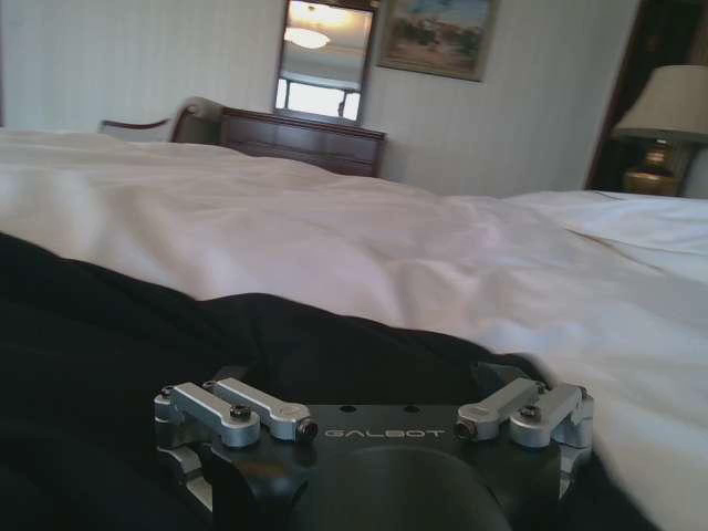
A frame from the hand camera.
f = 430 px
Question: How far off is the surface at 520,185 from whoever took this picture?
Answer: 3.39 m or so.

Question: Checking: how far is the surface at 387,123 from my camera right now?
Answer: Roughly 3.39 m.

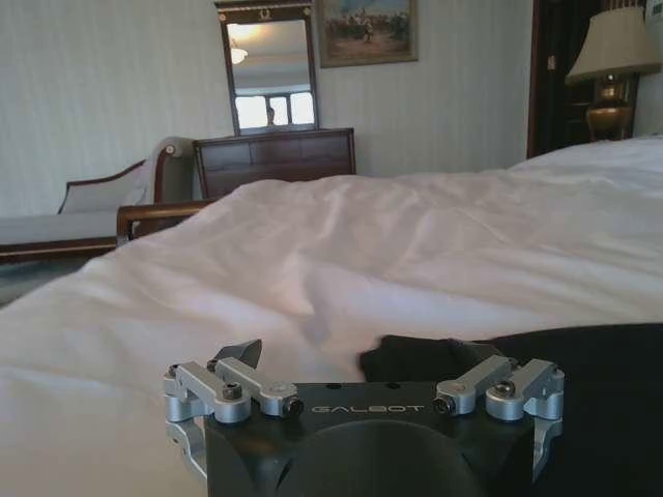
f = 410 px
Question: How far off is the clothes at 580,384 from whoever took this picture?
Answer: 0.21 m or so.

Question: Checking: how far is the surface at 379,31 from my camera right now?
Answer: Roughly 3.26 m.

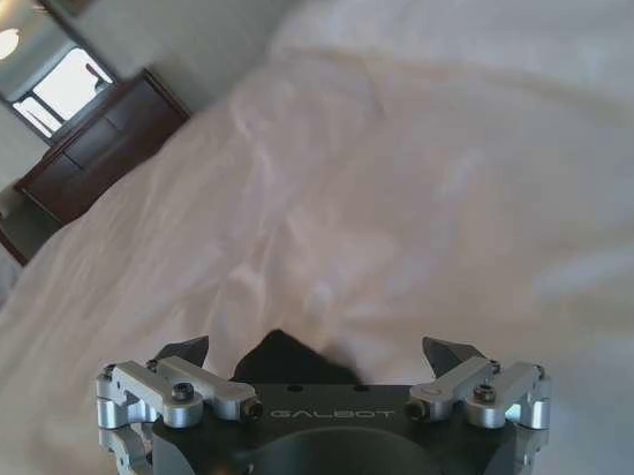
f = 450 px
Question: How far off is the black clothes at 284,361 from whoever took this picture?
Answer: 0.30 m or so.

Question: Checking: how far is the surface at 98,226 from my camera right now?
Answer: Roughly 1.11 m.

